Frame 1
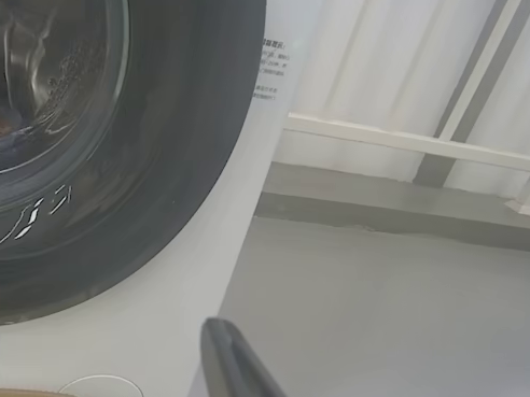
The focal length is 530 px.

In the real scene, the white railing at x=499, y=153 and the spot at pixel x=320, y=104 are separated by 0.56 metres, point to point.
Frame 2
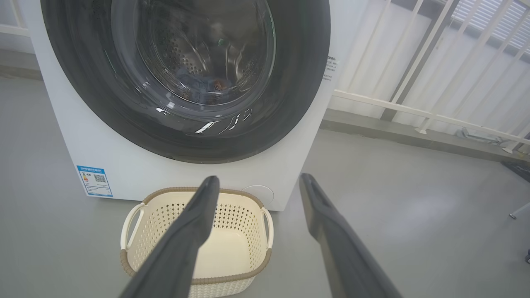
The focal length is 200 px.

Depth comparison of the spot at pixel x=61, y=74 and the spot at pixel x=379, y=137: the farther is the spot at pixel x=379, y=137.
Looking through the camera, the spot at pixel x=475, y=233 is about 0.78 metres away.
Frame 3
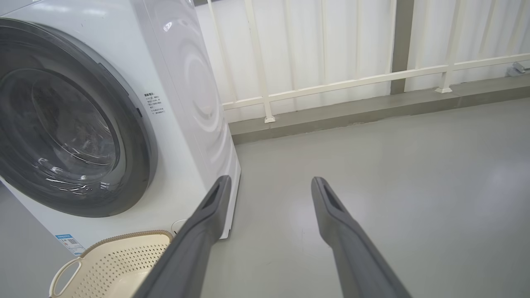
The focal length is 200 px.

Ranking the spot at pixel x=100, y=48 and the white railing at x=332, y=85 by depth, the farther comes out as the white railing at x=332, y=85.
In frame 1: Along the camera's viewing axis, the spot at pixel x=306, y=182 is 1.55 metres out.
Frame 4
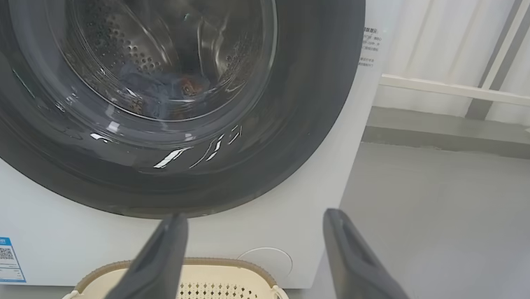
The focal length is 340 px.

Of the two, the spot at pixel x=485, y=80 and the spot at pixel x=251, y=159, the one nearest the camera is the spot at pixel x=251, y=159.
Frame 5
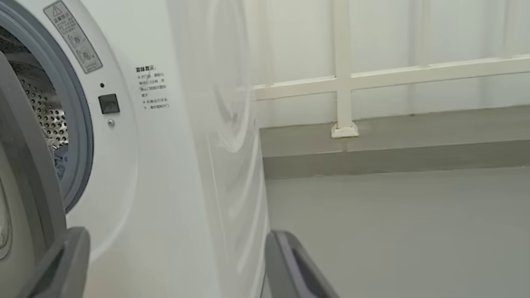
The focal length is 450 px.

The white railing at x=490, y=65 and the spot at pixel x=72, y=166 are 1.05 metres apart.
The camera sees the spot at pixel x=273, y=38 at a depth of 1.21 metres.
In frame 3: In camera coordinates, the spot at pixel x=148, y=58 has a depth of 0.39 metres.
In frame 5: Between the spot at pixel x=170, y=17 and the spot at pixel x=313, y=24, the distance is 0.83 metres.
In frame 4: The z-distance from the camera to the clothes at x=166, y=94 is 0.46 metres.
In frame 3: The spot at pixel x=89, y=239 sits 0.63 metres from the camera.
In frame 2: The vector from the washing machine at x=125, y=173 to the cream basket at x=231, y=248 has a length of 0.34 metres.
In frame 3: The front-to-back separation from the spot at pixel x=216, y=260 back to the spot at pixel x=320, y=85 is 0.63 metres.
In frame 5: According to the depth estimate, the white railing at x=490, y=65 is 1.20 metres from the camera.
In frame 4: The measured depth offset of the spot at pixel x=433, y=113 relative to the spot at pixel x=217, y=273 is 1.08 metres.
